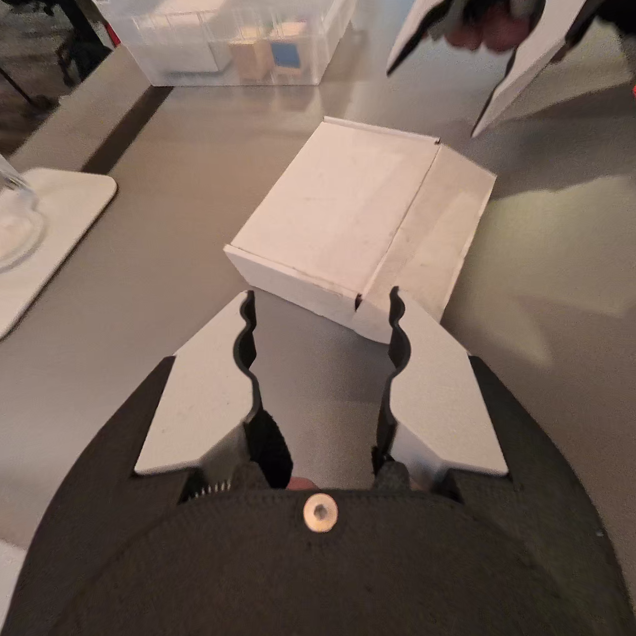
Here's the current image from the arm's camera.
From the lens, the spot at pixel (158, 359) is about 23 cm away.
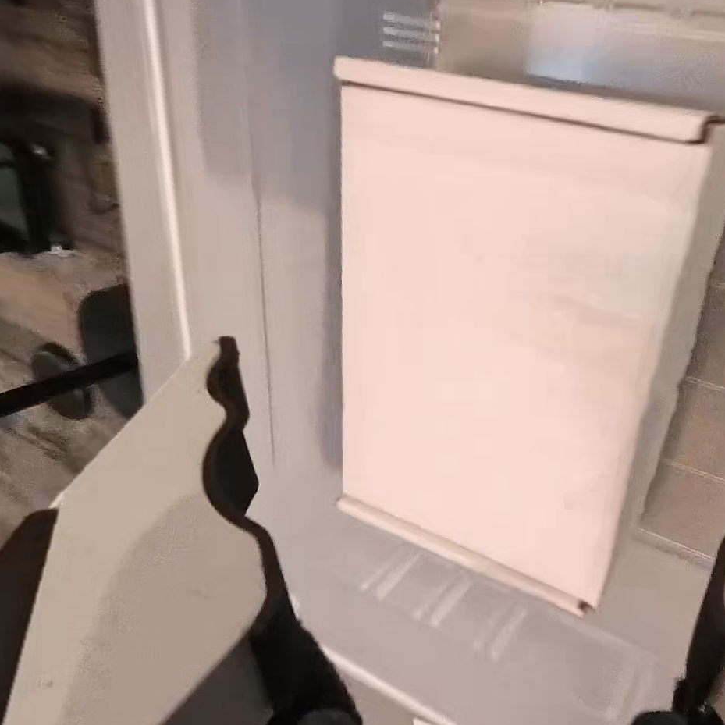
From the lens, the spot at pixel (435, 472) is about 21 cm away.
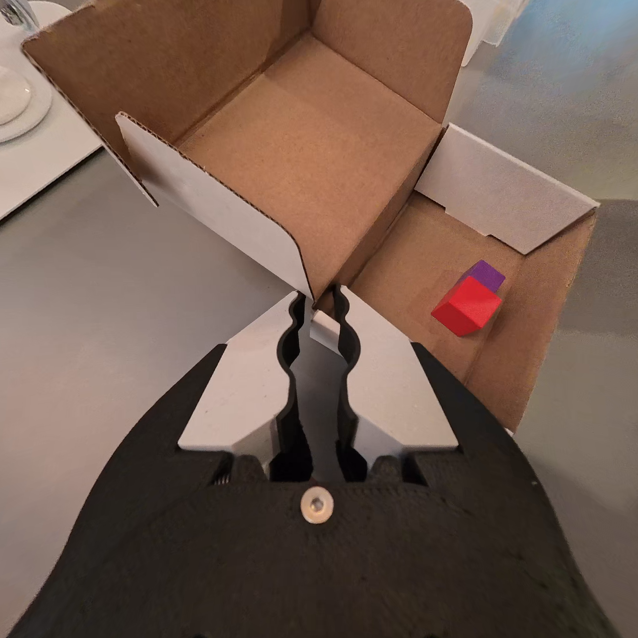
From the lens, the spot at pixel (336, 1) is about 15 cm away.
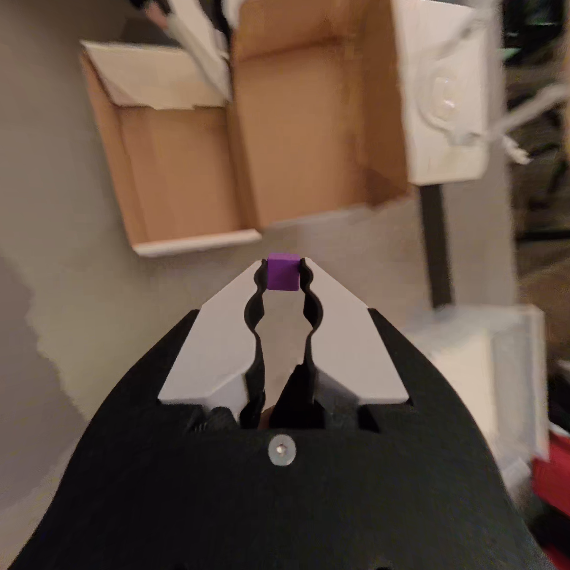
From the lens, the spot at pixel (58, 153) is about 22 cm away.
